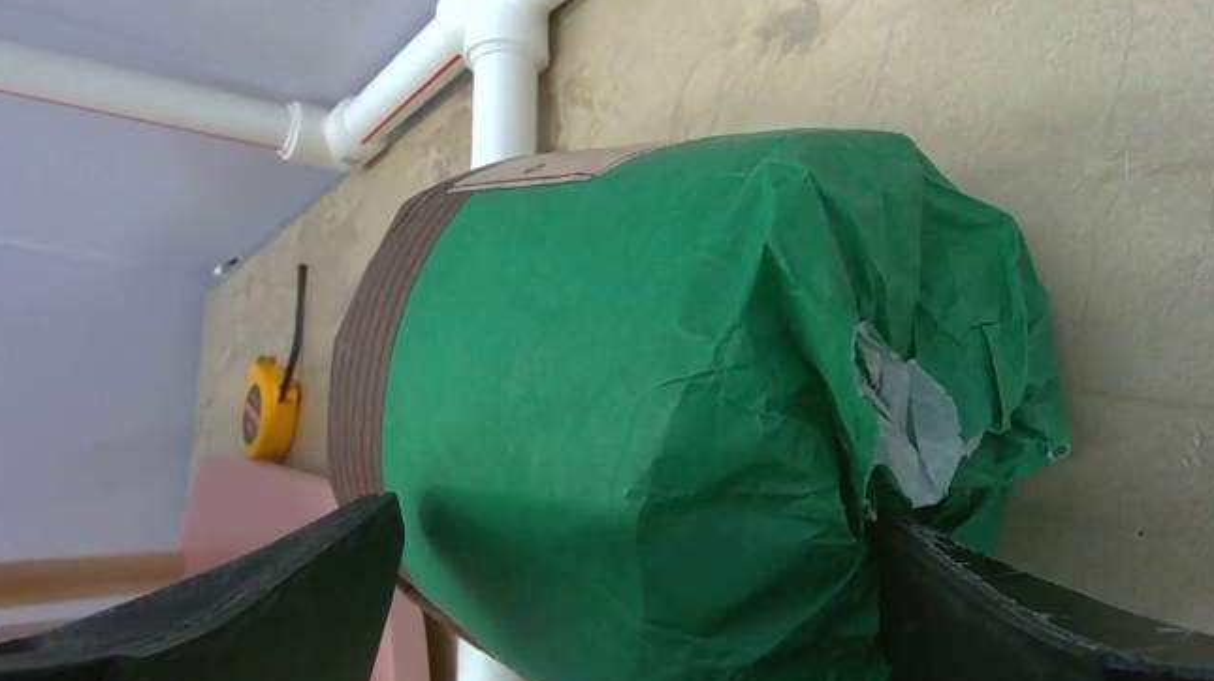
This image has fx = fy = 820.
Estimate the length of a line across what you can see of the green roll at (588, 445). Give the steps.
Actual span ≈ 13.6 cm
Endpoints: (331, 459), (1064, 420)
Apparent span = sqrt((1064 - 331)^2 + (459 - 420)^2) = 734 px
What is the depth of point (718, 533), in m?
0.099
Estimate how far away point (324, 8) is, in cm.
37.2
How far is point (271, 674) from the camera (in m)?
0.084
